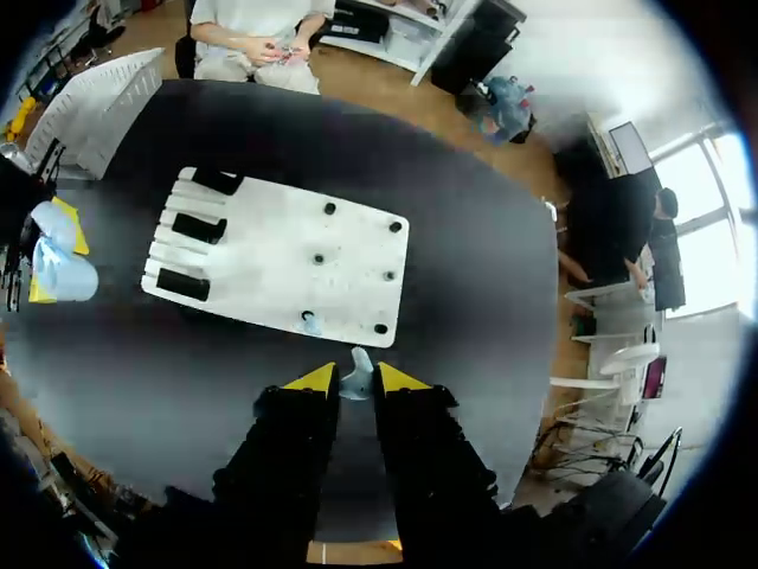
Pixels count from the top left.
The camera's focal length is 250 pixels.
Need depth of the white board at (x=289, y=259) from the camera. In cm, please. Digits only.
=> 25
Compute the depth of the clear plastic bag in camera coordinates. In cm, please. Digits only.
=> 128
